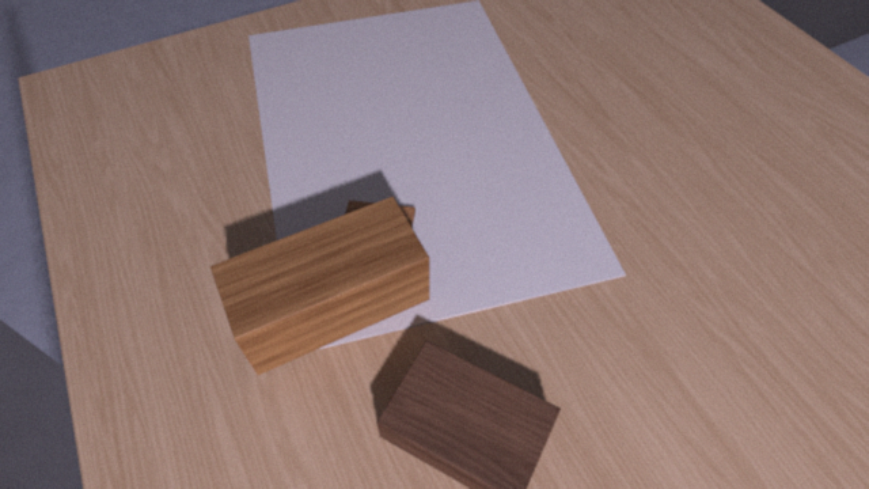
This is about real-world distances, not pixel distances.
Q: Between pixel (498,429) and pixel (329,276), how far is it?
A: 6.2 inches
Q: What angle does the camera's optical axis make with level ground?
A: 55°
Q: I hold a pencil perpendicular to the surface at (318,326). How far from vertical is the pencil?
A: 90°
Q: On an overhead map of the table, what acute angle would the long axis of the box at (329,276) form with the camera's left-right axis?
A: 27°
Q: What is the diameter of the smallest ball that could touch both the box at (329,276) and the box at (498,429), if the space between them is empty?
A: 1.7 inches
